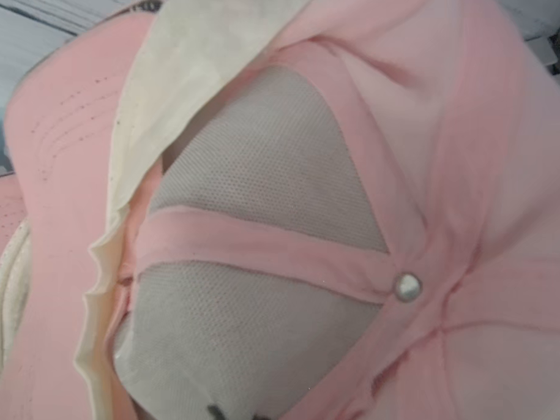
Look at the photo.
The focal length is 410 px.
estimated depth of the point at x=74, y=89: 14.9 centimetres
larger camera distance the point at x=286, y=126 or the point at x=3, y=56: the point at x=3, y=56
larger camera distance the point at x=104, y=14 or the point at x=365, y=120: the point at x=104, y=14
the point at x=120, y=167 depth from viewpoint: 12.7 centimetres
3D distance between the point at x=286, y=126 and the point at x=120, y=167: 5.5 centimetres
range to the point at x=52, y=139: 15.5 centimetres
the point at x=104, y=14 distance from the point at x=3, y=56: 6.3 centimetres
